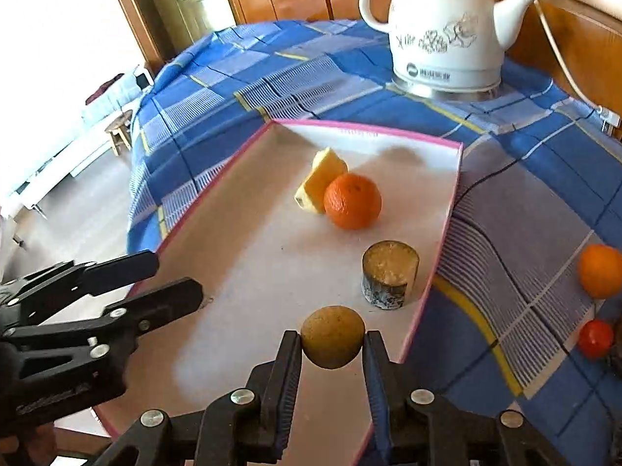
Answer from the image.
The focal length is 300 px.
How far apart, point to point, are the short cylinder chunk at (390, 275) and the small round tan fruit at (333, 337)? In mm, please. 64 mm
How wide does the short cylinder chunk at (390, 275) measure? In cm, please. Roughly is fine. 3 cm
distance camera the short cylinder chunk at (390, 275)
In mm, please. 163 mm
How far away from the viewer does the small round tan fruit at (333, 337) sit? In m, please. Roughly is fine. 0.11 m
